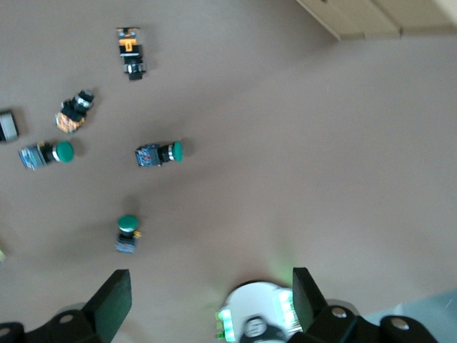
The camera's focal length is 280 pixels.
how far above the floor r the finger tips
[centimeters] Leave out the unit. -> 38.1
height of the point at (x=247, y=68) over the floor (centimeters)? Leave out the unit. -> 0.0
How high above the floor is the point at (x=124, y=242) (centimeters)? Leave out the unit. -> 2.9
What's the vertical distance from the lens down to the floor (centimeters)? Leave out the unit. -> 50.5
